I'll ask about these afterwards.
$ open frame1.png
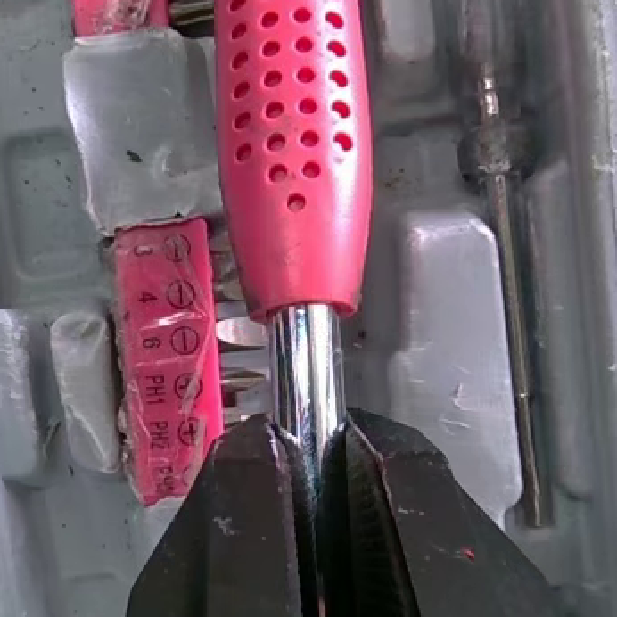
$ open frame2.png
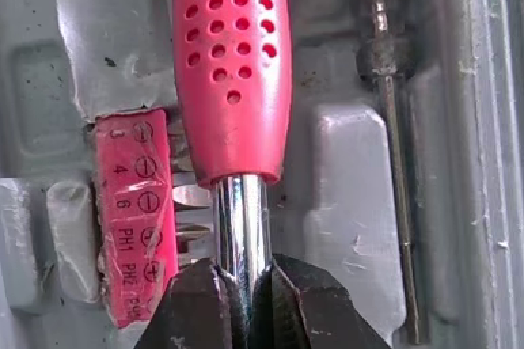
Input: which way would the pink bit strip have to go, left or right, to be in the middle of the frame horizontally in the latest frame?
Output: right
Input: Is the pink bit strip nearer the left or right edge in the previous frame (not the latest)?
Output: left
